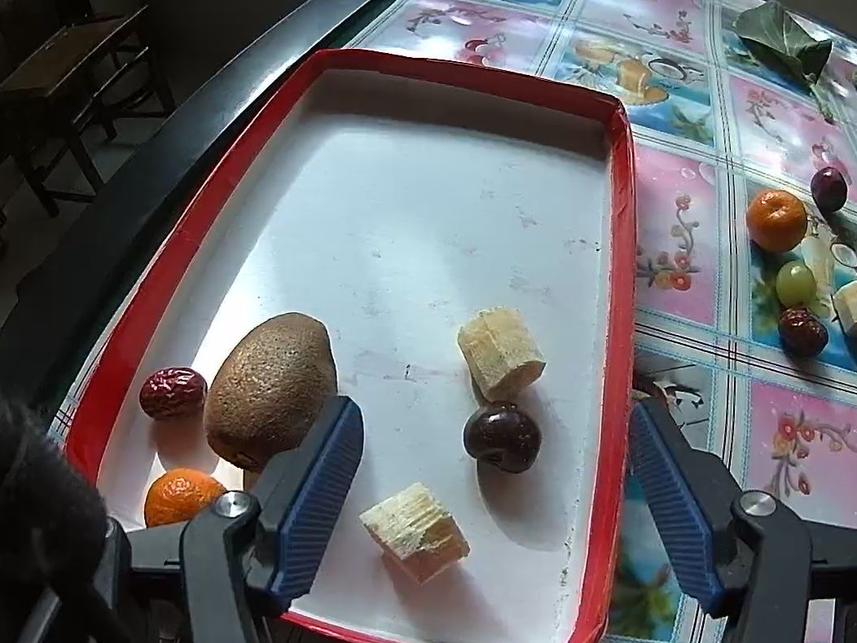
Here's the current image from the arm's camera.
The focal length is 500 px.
### Suppose the red date gets flicked horizontally so it leaves the picture as soon as possible. Does it go right or left? Format: JSON
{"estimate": "left"}

### Measured horizontally, which is nearer the left border of the photo: the dark plum or the red date? Format: JSON
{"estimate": "the red date"}

### On the horizontal interval spanning the centers of the dark plum and the kiwi, which end, right or left, is the kiwi at? Format: JSON
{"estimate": "left"}

### If a curtain were drawn across the photo starting from the left edge, would the kiwi be hidden before the centre is? Format: JSON
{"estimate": "yes"}

